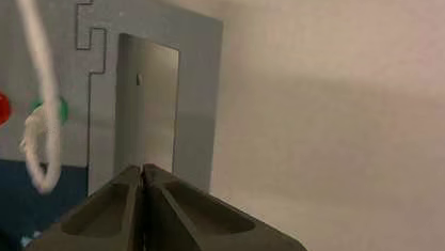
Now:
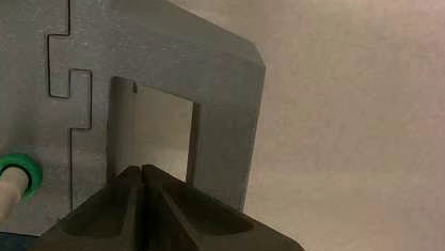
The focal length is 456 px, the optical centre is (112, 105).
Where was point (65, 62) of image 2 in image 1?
[88, 23]
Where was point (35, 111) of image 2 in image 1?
[65, 60]
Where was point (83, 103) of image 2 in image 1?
[99, 53]
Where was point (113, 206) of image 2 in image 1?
on the gripper
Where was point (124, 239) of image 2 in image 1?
on the gripper
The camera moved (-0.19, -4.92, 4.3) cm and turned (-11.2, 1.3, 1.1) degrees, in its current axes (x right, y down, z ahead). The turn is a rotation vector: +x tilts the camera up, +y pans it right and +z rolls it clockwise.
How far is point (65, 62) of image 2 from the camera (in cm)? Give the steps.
Same point in image 1: (88, 23)
Lens distortion: small
Without the rotation = (88, 23) rotated by (11.2, -1.3, -1.1) degrees = (73, -73)
Shift in y = -73 - 62 = -135 px
Pixels from centre = -73 - 105 = -178 px
Depth = (focal length * move down - pixels from centre * move ahead) / shift = (456 * (-4.92) - (-178) * 4.3) / (-135) = (-2243.52 - (-765.4)) / (-135) = -1478.12 / (-135) = 10.9 cm
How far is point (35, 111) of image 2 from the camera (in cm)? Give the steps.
Same point in image 1: (65, 60)
Lens distortion: small
Without the rotation = (65, 60) rotated by (11.2, -1.3, -1.1) degrees = (51, -32)
Shift in y = -32 - 111 = -143 px
Pixels from centre = -32 - 105 = -137 px
Depth = (focal length * move down - pixels from centre * move ahead) / shift = (456 * (-4.92) - (-137) * 4.3) / (-143) = (-2243.52 - (-589.1)) / (-143) = -1654.42 / (-143) = 11.6 cm
